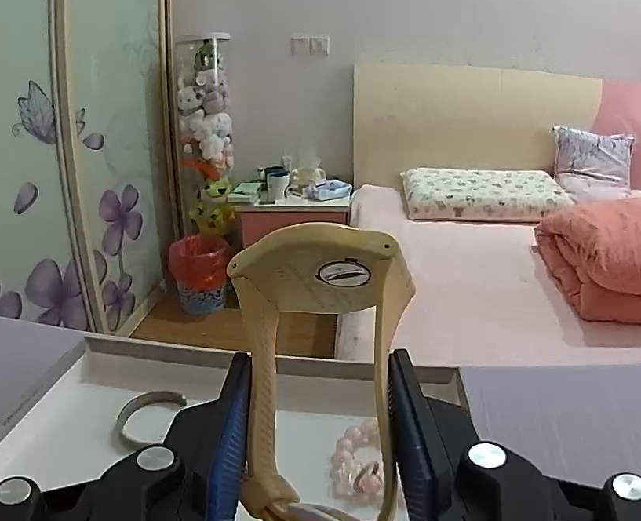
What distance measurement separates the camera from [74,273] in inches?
60.72

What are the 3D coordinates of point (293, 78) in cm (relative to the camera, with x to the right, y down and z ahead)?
(-12.8, -84.2, 213.3)

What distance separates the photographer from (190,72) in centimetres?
199.9

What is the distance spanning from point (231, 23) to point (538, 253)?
5.509 feet

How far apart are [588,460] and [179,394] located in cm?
32.0

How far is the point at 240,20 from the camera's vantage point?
6.740 ft

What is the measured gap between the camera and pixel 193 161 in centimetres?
211.3

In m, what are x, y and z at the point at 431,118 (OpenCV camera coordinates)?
(0.494, -0.629, 2.061)

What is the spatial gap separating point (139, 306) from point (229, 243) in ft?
1.633

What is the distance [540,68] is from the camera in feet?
6.505

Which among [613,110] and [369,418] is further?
[613,110]

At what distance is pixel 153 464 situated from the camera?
7.4 cm

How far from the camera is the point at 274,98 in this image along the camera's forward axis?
7.133 ft

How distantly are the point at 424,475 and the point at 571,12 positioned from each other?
2461 millimetres

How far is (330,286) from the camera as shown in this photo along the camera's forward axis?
126 mm

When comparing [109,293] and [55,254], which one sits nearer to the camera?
[55,254]

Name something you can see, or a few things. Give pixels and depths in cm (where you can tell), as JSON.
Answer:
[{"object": "cream watch", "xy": [323, 275], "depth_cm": 12.3}, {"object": "bed", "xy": [480, 284], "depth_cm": 128.6}, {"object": "silver open bangle", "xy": [147, 413]}, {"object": "pink bracelet", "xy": [349, 459]}]

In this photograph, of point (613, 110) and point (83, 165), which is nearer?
point (83, 165)
